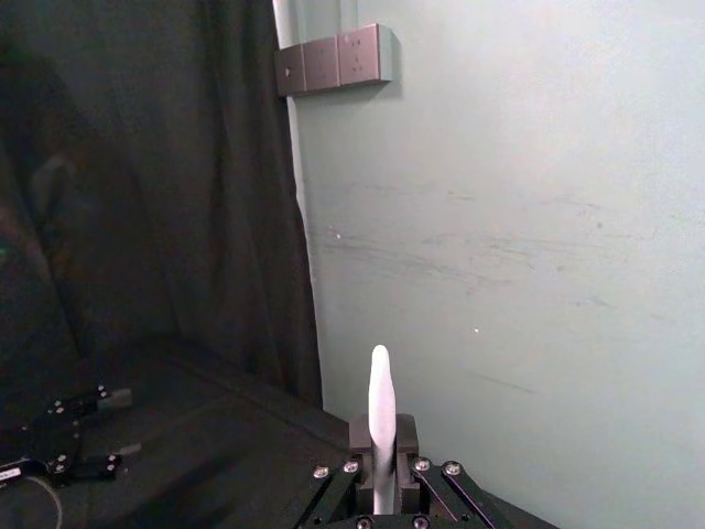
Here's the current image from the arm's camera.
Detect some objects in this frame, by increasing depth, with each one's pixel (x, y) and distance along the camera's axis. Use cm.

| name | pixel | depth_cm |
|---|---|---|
| electrical wall socket | [365, 53] | 74.5 |
| electrical wall socket | [321, 56] | 81.0 |
| black curtain | [147, 179] | 85.1 |
| electrical wall socket | [290, 61] | 86.3 |

